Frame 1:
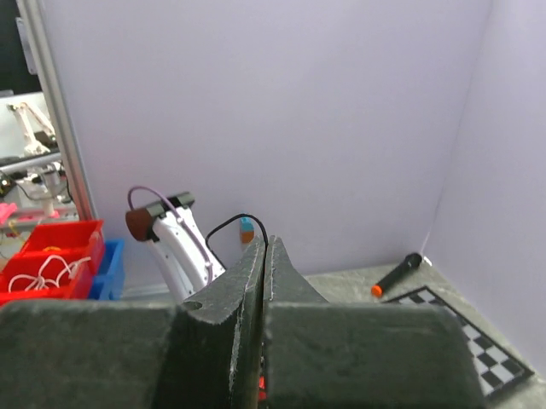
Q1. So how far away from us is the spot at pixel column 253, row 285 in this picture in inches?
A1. 3.6 in

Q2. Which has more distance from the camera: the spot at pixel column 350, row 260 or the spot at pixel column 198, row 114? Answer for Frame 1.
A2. The spot at pixel column 350, row 260

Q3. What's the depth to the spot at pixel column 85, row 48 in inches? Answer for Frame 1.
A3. 25.8 in

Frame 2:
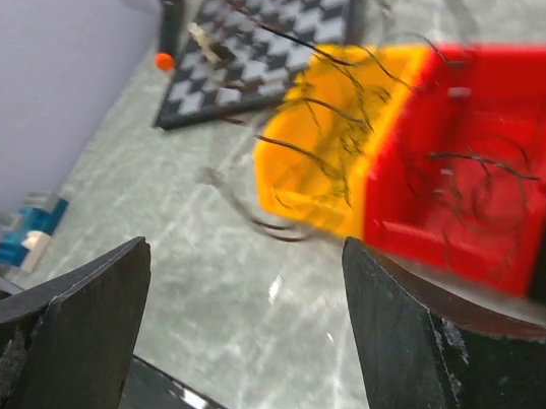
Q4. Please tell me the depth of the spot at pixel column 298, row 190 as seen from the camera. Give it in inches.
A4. 17.3 in

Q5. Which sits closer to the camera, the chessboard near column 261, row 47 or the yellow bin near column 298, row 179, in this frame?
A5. The yellow bin

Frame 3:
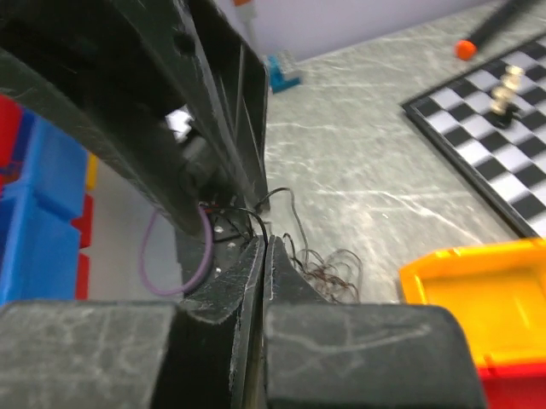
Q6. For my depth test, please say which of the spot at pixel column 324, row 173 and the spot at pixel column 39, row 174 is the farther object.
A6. The spot at pixel column 324, row 173

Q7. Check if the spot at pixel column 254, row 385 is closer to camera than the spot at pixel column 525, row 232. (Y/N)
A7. Y

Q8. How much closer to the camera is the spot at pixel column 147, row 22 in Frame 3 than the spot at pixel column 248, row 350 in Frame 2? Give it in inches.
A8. 10.4 in

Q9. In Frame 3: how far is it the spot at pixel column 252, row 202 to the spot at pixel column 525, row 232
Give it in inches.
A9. 17.2 in

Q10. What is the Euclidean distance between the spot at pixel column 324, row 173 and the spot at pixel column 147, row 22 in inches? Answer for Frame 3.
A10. 18.2 in

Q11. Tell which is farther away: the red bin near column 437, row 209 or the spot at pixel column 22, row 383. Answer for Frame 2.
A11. The red bin near column 437, row 209

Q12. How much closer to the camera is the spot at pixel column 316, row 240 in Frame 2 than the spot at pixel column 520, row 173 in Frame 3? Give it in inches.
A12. 2.7 in

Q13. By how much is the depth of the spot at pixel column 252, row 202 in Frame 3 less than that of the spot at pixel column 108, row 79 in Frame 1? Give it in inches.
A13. 21.0 in

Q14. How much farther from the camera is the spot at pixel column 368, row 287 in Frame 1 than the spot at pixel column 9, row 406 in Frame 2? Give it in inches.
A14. 36.9 in

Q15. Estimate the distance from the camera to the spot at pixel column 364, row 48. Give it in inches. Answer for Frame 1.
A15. 31.2 in

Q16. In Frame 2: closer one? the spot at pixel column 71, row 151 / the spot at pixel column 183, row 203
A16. The spot at pixel column 183, row 203

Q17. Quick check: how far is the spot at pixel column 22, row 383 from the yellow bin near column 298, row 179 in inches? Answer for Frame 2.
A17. 14.9 in

